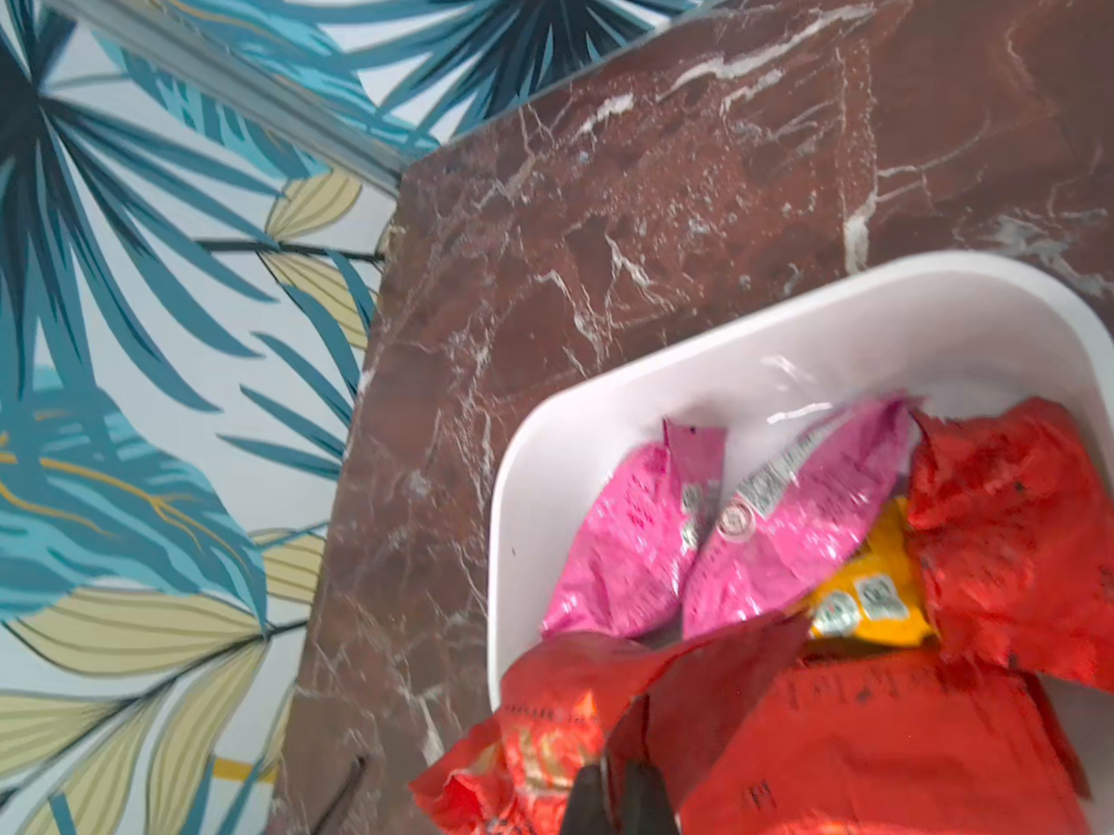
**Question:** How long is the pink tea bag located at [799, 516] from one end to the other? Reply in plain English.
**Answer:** It measures roughly 0.107 m.

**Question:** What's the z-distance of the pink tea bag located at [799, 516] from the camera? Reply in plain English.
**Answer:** I'd say 0.214 m.

